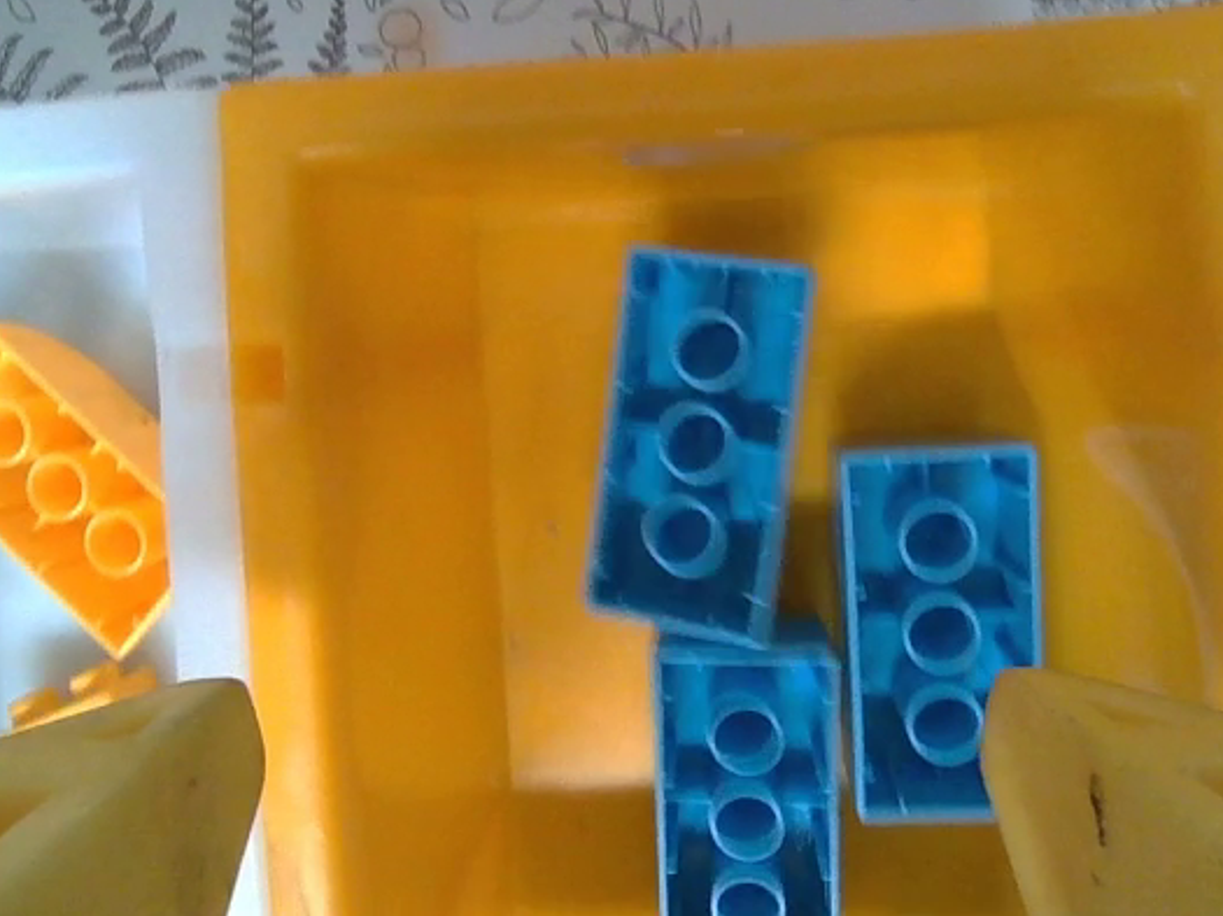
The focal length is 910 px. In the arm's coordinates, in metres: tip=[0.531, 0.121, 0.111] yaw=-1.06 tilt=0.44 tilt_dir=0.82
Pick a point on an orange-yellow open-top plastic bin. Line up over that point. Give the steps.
Orange-yellow open-top plastic bin: pixel (744, 57)
Where the gripper would land: (666, 581)
Error right in the image ≈ 0.014 m
Error up in the image ≈ 0.070 m
Image right, in the arm's axes = (cos(yaw), sin(yaw)) = (cos(-1.06), sin(-1.06)) = (0.489, -0.872)
Image up, in the arm's axes = (-sin(yaw), cos(yaw)) = (0.872, 0.489)
Move = error right × image right + error up × image up = 0.014 × (0.489, -0.872) + 0.070 × (0.872, 0.489) = (0.068, 0.022) m
New position = tip + move = (0.531, 0.121) + (0.068, 0.022) = (0.599, 0.143) m
Distance to move = √(0.068² + 0.022²) = 0.071 m
Lined up before the move (within 0.02 m)? 0.071 ≥ 0.02, so no
